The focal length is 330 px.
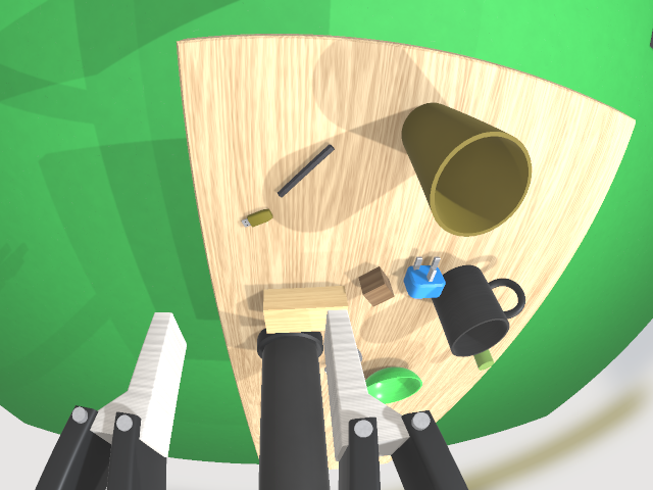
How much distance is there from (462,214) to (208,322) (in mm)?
1539

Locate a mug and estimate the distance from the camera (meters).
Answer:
[472, 309], 0.329 meters

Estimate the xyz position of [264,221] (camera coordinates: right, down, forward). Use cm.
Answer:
(-5.6, -2.2, 29.6)

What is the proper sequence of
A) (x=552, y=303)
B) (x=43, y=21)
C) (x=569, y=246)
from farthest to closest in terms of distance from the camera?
(x=552, y=303)
(x=43, y=21)
(x=569, y=246)

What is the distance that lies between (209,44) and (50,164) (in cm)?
117.7

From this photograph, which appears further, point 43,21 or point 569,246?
point 43,21

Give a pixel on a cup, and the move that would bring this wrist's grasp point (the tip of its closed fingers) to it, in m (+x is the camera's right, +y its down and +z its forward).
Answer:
(471, 174), offset (0.144, -0.086, 0.139)

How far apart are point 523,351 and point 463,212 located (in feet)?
8.778

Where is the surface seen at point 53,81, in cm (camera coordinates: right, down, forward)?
(-87.2, -54.5, 70.5)

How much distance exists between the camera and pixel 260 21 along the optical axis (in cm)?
74.6

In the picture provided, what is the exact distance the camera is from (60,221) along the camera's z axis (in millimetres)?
1048

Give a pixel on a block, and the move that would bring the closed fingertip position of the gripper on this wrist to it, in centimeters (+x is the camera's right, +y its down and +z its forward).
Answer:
[301,307], offset (-0.1, 3.8, 24.1)

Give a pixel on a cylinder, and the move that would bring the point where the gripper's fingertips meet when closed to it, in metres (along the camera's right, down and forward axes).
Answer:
[484,359], offset (0.271, 0.145, 0.341)

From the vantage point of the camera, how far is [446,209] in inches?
8.96

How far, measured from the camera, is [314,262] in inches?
13.61

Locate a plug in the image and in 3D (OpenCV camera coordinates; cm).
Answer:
(257, 217), at (-6.3, -2.5, 29.3)

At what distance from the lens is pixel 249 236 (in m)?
0.314

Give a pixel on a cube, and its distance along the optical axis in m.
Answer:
[375, 287], 0.343 m

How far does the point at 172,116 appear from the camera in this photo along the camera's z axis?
885 mm

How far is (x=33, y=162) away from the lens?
86.2cm

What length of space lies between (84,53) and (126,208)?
59.8cm

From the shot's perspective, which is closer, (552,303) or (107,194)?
(107,194)

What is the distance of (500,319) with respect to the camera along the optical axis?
317 millimetres
